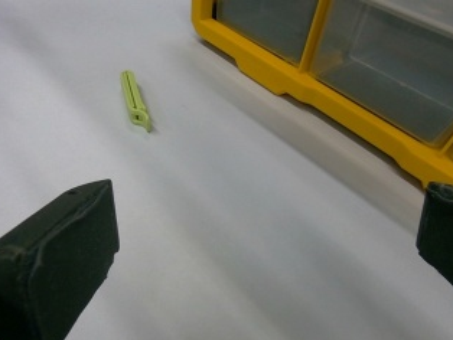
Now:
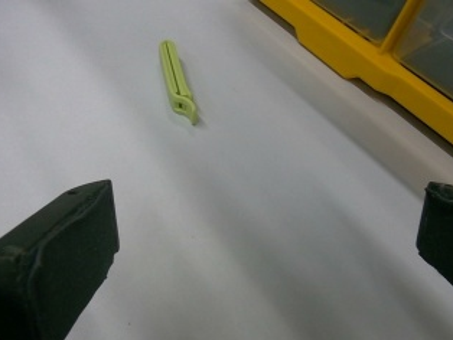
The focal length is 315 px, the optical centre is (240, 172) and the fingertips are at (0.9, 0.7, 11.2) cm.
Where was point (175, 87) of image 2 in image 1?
[132, 103]
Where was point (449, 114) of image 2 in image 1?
[355, 114]
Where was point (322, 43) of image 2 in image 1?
[257, 69]
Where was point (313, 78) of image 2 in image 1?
[251, 96]
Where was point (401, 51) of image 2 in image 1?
[316, 70]
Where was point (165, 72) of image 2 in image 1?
[124, 94]
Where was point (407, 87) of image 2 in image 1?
[321, 95]
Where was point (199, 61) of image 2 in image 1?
[155, 86]
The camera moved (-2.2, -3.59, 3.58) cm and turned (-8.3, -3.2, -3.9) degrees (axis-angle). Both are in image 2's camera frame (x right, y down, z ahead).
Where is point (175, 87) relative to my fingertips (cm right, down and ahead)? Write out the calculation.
Same point in image 1: (132, 103)
Lens distortion: small
With the camera's turn undone = (132, 103) rotated by (8.3, 3.2, 3.9) degrees = (154, 48)
Parallax in y = 48 - 87 = -39 px
Pixels from centre = 48 - 172 = -124 px
Depth = (focal length · move down - pixels from centre · move ahead) / parallax = (315 · (-3.59) - (-124) · 3.58) / (-39) = (-1130.85 - (-443.92)) / (-39) = -686.93 / (-39) = 17.6 cm
Right of the camera = (x - centre x) · depth / focal length = (175 - 240) · 17.6 / 315 = -3.6 cm
Down from the camera = (y - centre y) · depth / focal length = (87 - 172) · 17.6 / 315 = -4.7 cm
From the fingertips = (right, down, depth) - fingertips = (-3.6, -4.7, 17.6) - (0.9, 0.7, 11.2) = (-4.5, -5.4, 6.4) cm
Is that point where the fingertips would close? no
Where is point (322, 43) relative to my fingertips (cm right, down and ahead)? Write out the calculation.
Same point in image 1: (257, 69)
Lens distortion: small
With the camera's turn undone = (257, 69) rotated by (8.3, 3.2, 3.9) degrees = (285, 17)
Parallax in x = 285 - 322 = -37 px
Pixels from centre = 285 - 240 = 45 px
Depth = (focal length · move right - pixels from centre · move ahead) / parallax = (315 · (-2.2) - 45 · 3.58) / (-37) = (-693 - 161.1) / (-37) = -854.1 / (-37) = 23.1 cm
Right of the camera = (x - centre x) · depth / focal length = (322 - 240) · 23.1 / 315 = 6.0 cm
Down from the camera = (y - centre y) · depth / focal length = (43 - 172) · 23.1 / 315 = -9.5 cm
From the fingertips = (right, down, depth) - fingertips = (6.0, -9.5, 23.1) - (0.9, 0.7, 11.2) = (5.1, -10.2, 11.9) cm
Is that point where the fingertips would close? no
